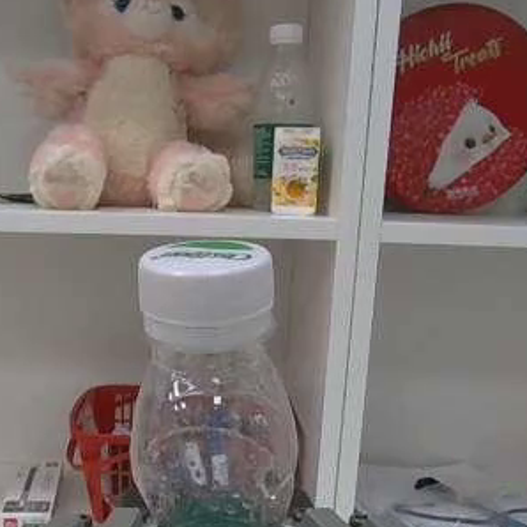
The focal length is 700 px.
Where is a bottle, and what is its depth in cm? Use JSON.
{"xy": [285, 105], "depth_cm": 66.7}
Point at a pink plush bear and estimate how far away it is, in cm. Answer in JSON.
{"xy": [156, 30], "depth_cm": 69.1}
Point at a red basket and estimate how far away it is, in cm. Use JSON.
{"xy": [98, 446], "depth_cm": 71.8}
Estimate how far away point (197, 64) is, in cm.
72.3
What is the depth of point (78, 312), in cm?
86.8
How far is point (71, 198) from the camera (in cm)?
63.6
